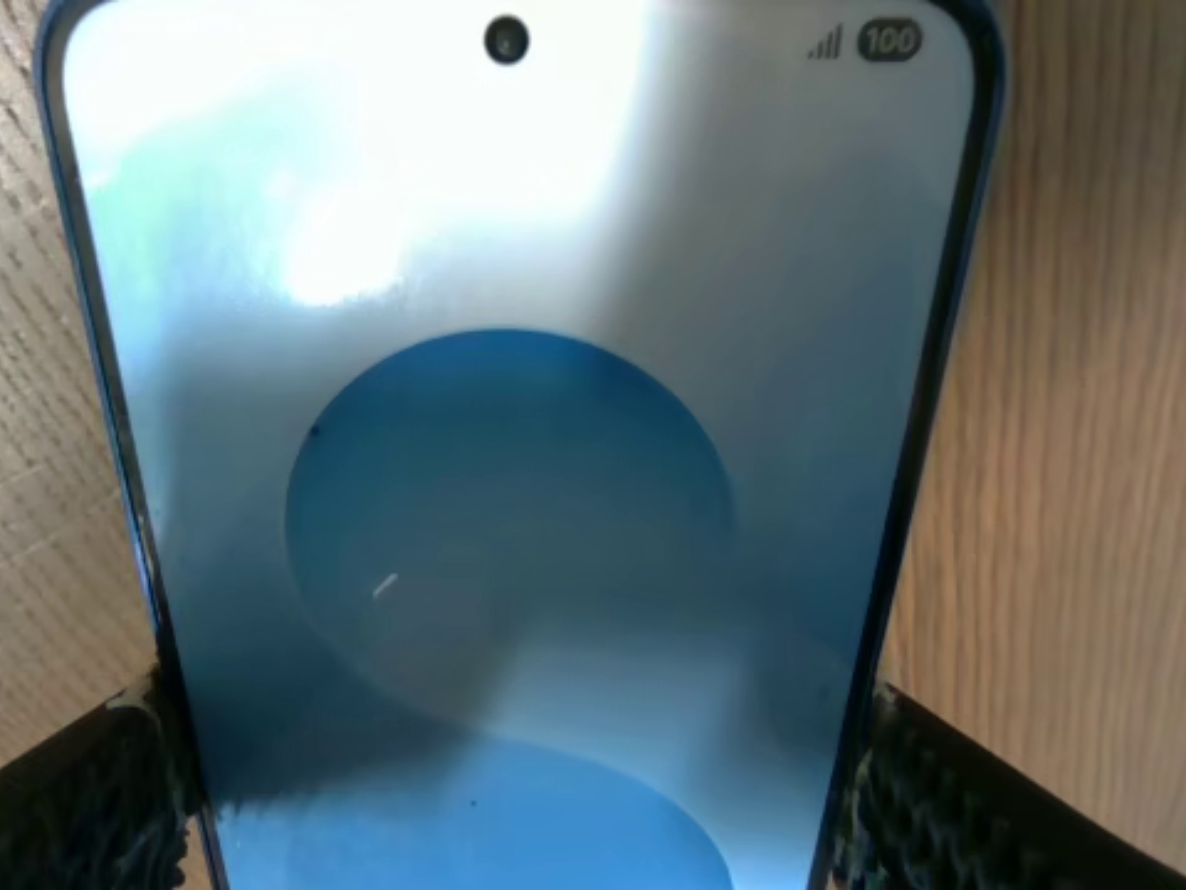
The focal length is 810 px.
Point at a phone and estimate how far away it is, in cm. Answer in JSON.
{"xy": [520, 250], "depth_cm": 7.0}
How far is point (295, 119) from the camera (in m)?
0.067
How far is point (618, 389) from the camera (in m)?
0.074
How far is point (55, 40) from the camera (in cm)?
6.5
